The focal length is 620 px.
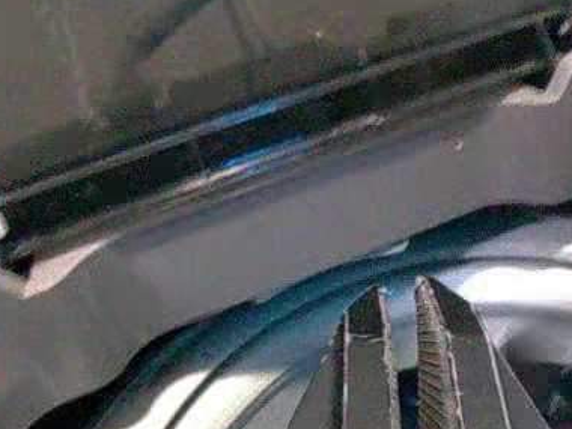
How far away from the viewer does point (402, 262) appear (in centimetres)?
37.4

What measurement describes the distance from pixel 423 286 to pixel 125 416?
0.945 ft

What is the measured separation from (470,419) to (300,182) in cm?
24.3

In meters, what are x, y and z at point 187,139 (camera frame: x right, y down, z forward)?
(-0.049, -0.037, 0.310)

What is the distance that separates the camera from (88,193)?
0.310 m

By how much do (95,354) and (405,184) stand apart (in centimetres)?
18.6

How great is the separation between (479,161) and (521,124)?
2.9cm

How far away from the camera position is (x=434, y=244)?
0.377 m

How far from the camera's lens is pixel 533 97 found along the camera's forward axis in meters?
0.314

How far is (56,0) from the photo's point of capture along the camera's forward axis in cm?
29.8

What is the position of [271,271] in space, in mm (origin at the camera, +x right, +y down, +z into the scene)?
(-7, 31, 338)

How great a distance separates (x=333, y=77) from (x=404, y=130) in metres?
0.054

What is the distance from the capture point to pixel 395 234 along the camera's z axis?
1.112 feet

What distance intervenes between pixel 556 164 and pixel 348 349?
28.7 centimetres

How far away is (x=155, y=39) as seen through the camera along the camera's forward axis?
31.3cm

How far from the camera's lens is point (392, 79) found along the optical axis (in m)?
0.319

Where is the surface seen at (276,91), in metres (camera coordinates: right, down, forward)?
(-0.005, -0.067, 0.335)

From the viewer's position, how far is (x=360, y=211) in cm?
32.7
